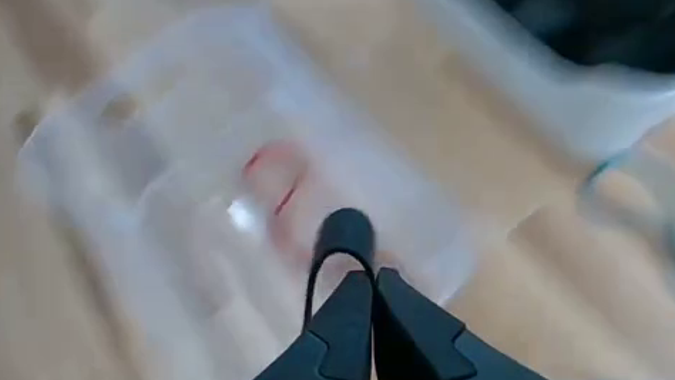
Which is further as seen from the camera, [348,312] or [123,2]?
[123,2]

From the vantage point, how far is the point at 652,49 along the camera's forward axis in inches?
8.66

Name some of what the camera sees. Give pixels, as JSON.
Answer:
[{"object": "black rubber band", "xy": [345, 232]}, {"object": "clear basket", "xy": [225, 184]}]

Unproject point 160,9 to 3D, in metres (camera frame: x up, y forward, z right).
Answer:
(0.142, 0.368, -0.140)

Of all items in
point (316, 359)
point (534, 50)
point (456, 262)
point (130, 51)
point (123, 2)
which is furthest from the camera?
point (123, 2)

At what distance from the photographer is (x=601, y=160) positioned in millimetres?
256

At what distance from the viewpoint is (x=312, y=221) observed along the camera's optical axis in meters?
0.271

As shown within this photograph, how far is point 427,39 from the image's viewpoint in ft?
1.016

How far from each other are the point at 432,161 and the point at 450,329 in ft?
0.685

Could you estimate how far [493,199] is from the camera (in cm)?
25.8

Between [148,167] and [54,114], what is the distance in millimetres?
100

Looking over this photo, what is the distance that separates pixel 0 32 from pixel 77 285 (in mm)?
256

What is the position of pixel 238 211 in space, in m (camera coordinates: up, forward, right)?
(-0.013, 0.283, -0.061)

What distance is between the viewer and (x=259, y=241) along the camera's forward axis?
0.894 ft

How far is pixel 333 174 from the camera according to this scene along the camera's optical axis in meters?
0.281

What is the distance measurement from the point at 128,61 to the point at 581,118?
1.016 feet

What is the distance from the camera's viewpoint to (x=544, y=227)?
24.7 centimetres

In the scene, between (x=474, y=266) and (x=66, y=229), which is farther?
(x=66, y=229)
